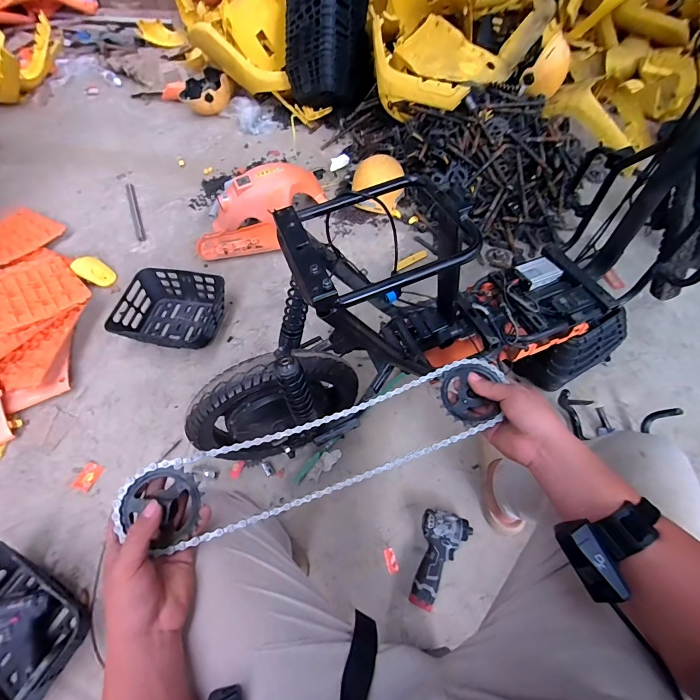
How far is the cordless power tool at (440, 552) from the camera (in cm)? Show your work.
Edge pixels: (453, 513), (409, 601)
True span across the view ≈ 22.0 cm
Span in pixels = √((453 - 409)² + (601 - 513)²) = 98 px
Focal length ≈ 360 px
Depth = focal length × true span / span in pixels = 360 × 22.0 / 98 = 80.8 cm
